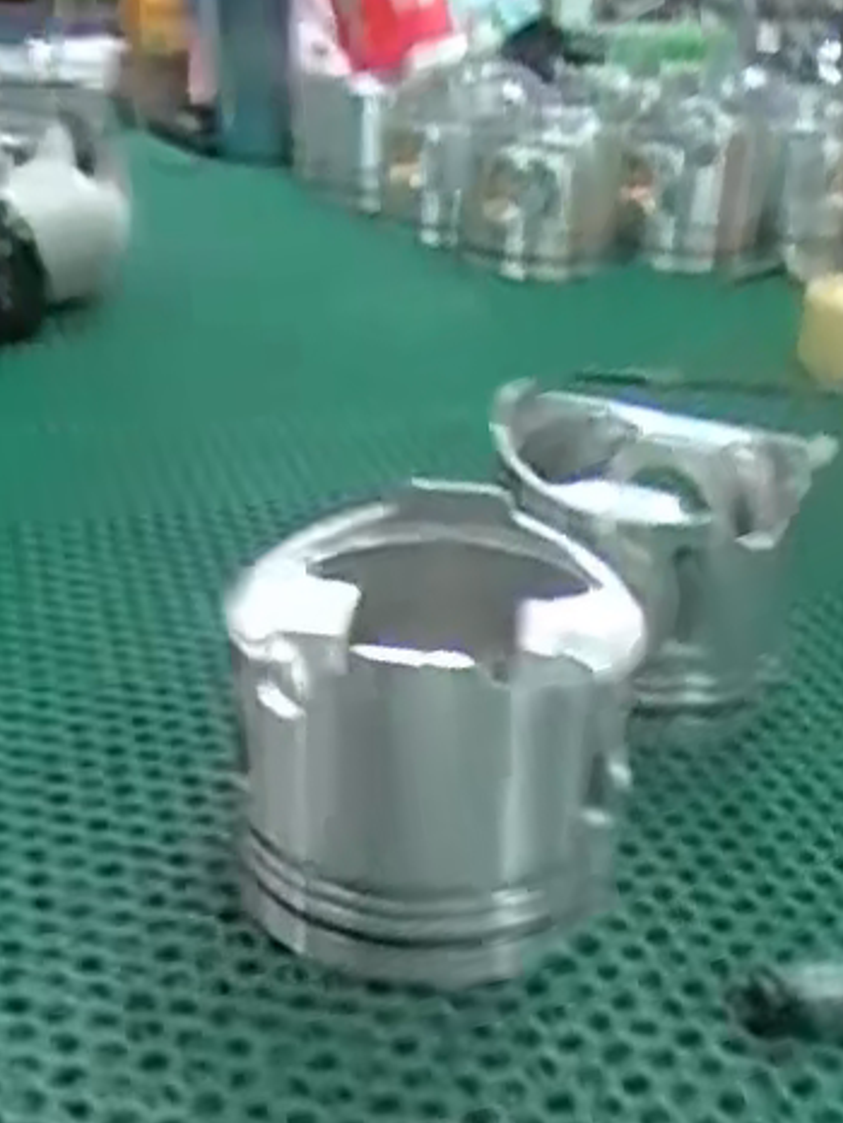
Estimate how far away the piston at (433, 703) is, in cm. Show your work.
Edge pixels: (433, 480), (433, 987)
Actual size ≈ 14.4 cm
Apparent size = 987 - 480 = 507 px
Focal length ≈ 1450 px
Depth = focal length × actual size / apparent size = 1450 × 14.4 / 507 = 41.2 cm
